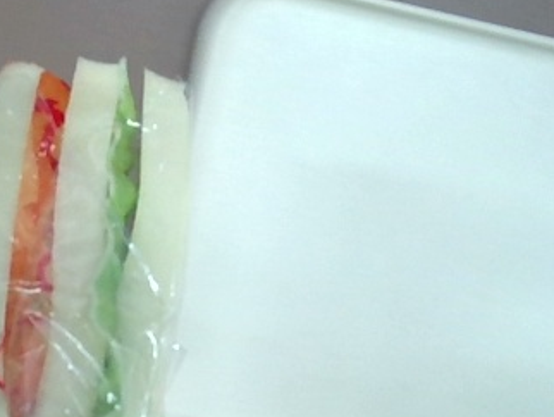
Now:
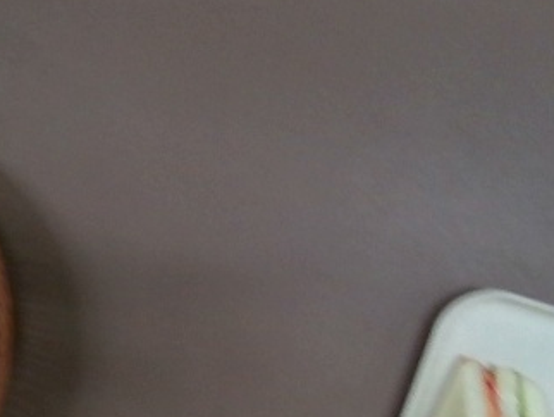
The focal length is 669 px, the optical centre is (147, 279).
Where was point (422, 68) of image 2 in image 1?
out of view
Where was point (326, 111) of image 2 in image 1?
out of view
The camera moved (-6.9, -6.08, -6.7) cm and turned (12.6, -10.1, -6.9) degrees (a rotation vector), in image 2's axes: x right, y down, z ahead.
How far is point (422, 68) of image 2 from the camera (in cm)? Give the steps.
Same point in image 1: out of view, so can't triangulate
Depth by eye ≈ 39.8 cm
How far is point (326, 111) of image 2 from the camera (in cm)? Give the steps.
Same point in image 1: out of view, so can't triangulate
Depth by eye ≈ 41.1 cm
